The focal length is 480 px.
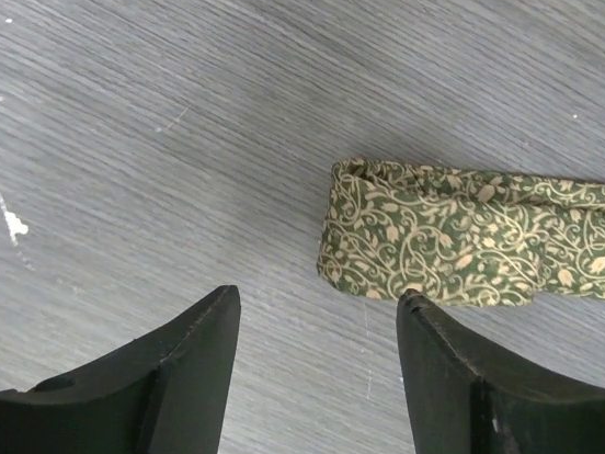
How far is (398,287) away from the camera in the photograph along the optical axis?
0.572ft

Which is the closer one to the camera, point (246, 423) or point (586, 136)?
point (586, 136)

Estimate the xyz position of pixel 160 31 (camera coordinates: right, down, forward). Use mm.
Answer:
(-54, -75, 186)

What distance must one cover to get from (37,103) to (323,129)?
0.116m

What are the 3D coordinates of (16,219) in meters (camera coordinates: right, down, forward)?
(-0.124, -0.003, 0.211)

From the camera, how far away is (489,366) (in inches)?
3.23

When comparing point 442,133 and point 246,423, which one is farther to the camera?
point 246,423

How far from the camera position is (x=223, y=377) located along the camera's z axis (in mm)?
129

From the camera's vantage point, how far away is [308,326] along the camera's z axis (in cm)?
21.8

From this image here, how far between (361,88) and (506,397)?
5.82 inches

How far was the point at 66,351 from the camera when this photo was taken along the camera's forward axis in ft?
0.749

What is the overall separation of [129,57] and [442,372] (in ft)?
0.542

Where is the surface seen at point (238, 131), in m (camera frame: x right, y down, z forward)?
(-0.026, -0.039, 0.195)

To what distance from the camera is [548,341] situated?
0.213 meters

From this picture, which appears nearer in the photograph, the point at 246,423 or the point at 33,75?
the point at 33,75

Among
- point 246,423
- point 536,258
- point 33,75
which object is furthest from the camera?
point 246,423

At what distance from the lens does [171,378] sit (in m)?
0.086

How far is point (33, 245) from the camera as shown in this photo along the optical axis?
0.214m

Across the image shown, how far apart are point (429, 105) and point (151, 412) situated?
6.09 inches

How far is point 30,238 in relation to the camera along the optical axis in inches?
8.39

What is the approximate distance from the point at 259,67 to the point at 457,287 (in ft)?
0.372

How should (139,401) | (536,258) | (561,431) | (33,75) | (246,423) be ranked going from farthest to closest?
(246,423), (33,75), (536,258), (139,401), (561,431)

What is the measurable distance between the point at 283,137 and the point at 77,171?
0.088 metres
